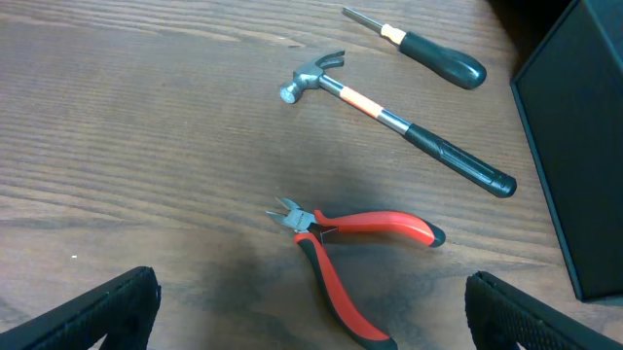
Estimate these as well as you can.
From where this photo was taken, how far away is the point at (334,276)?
6.9 in.
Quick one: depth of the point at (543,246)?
7.9 in.
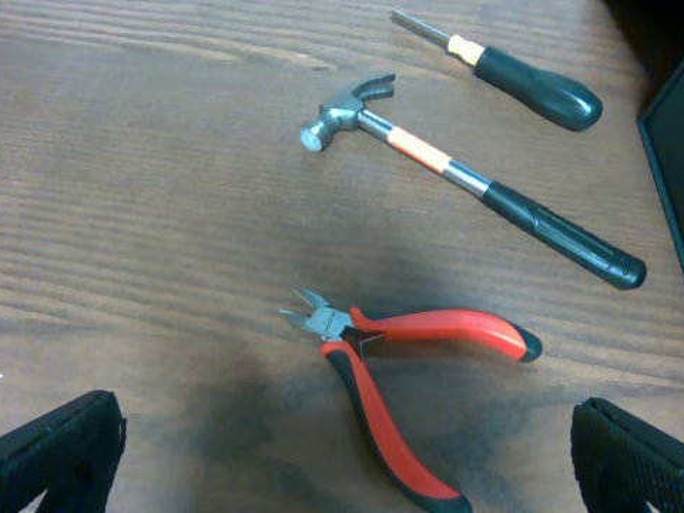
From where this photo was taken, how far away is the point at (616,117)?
10.6 in.
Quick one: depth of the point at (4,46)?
11.6 in.
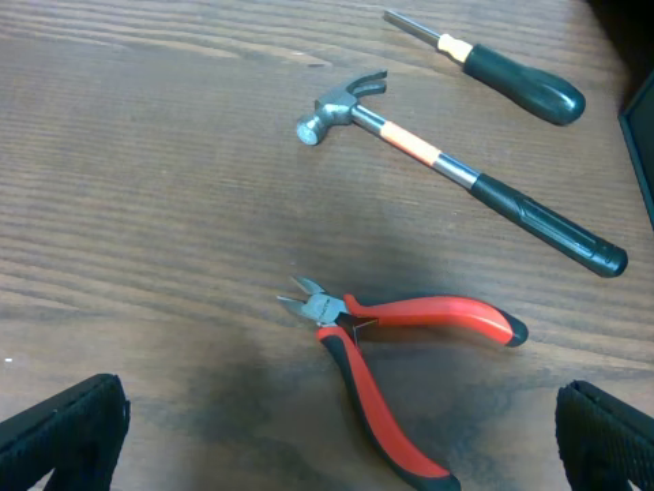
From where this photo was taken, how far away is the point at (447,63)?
11.4 in.
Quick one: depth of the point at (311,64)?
11.3 in.
